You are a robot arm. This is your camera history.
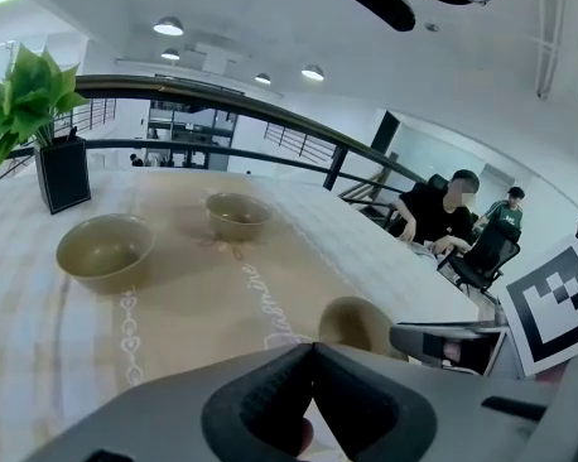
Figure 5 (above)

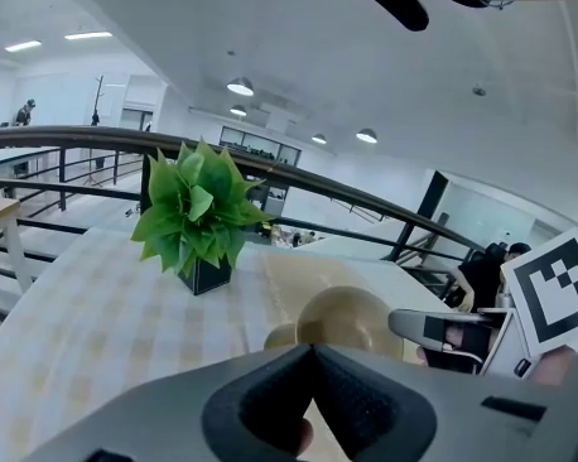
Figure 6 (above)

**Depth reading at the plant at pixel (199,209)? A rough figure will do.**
Roughly 194 mm.

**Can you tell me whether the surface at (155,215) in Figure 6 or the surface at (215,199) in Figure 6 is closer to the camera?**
The surface at (155,215) in Figure 6.

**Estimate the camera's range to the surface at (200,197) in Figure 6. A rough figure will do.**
Roughly 195 mm.

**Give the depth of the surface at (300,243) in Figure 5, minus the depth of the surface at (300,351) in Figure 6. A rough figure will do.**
320 mm.

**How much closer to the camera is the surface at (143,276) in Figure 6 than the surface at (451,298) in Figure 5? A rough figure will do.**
77 mm.

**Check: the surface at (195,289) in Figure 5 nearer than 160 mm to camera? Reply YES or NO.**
NO.

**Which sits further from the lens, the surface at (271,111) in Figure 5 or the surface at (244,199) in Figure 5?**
The surface at (271,111) in Figure 5.

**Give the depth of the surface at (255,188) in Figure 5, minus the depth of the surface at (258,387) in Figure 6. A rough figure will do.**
571 mm.

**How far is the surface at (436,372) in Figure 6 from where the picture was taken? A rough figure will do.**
Roughly 53 mm.

